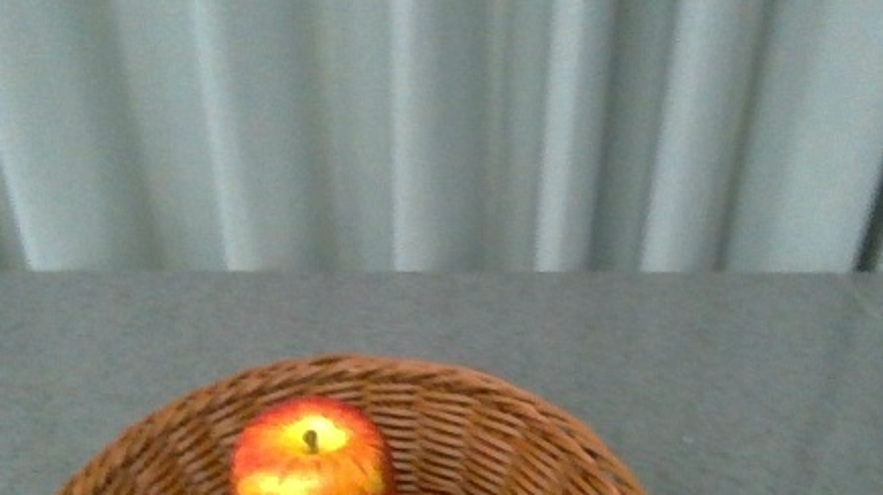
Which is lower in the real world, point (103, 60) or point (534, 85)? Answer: Point (534, 85).
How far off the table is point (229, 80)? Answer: About 15.0 centimetres.
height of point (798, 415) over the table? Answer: About 0.0 centimetres.
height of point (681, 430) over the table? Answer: About 0.0 centimetres.
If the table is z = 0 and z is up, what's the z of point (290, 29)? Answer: About 17.6 centimetres.
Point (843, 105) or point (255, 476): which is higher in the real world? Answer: Point (843, 105).
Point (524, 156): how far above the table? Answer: About 8.3 centimetres.
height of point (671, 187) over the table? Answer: About 6.7 centimetres.
